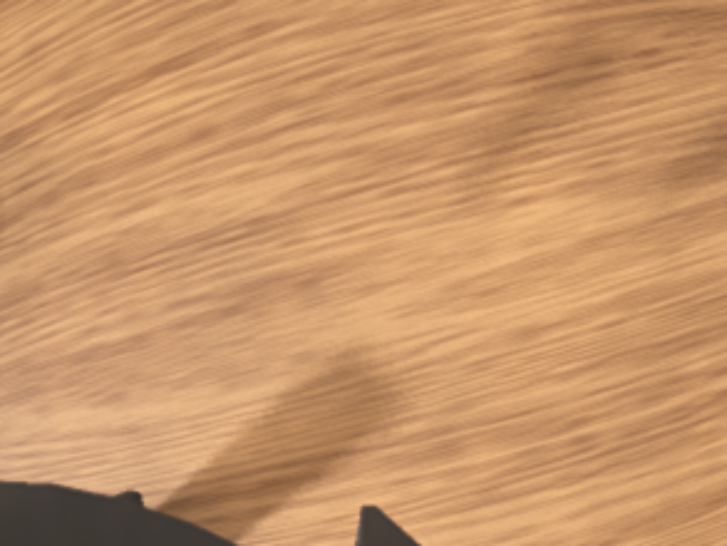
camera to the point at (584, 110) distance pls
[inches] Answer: 6
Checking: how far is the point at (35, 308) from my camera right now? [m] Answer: 0.16
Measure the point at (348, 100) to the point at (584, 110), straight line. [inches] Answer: 2
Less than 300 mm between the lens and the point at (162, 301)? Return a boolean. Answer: true
